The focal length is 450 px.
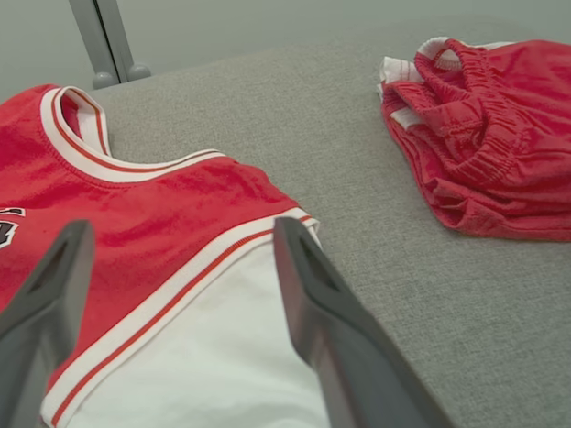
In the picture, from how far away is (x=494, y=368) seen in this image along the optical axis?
0.220m

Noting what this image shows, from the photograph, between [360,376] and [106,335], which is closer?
[360,376]

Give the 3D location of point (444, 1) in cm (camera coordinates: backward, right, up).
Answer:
(-81.9, 25.9, 35.4)

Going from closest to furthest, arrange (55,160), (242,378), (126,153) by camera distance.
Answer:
(242,378) < (55,160) < (126,153)

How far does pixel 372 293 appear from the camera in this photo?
0.243 m

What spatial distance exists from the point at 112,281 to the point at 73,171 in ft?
0.340

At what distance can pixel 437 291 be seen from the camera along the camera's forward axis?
24.5 cm

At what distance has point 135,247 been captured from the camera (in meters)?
0.231

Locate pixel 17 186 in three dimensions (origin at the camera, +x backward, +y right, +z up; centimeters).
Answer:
(-28.4, -18.6, 1.9)

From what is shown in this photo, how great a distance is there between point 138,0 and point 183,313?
0.634m

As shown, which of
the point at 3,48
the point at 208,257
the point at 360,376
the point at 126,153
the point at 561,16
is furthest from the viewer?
the point at 561,16

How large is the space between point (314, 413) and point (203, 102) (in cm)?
26.8

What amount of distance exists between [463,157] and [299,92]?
0.155 meters

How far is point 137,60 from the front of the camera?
2.456ft

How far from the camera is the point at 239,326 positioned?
0.214 m

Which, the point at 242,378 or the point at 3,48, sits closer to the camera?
the point at 242,378

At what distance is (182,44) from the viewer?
75.0 centimetres

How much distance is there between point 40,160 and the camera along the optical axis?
286mm

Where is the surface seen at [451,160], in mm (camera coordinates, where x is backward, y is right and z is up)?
(-275, 88, 29)

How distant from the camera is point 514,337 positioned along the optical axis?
0.754ft

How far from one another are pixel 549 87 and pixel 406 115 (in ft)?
0.278

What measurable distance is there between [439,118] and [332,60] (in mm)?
185

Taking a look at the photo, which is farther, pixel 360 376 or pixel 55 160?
pixel 55 160
